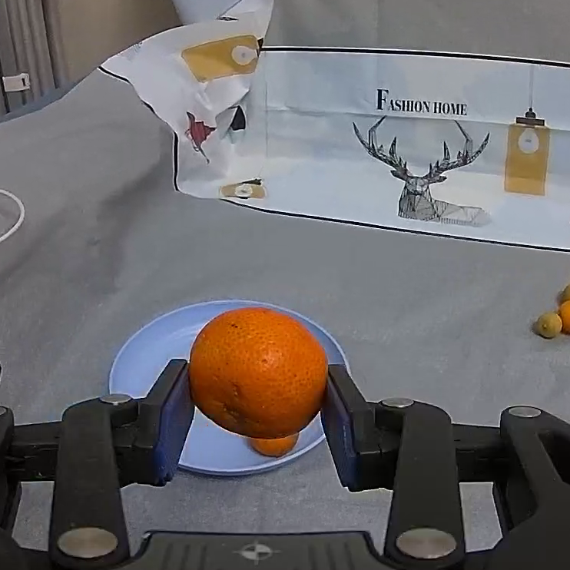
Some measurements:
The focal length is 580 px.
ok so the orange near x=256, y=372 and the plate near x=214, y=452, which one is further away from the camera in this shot the plate
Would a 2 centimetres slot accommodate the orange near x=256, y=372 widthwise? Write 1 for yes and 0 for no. 0
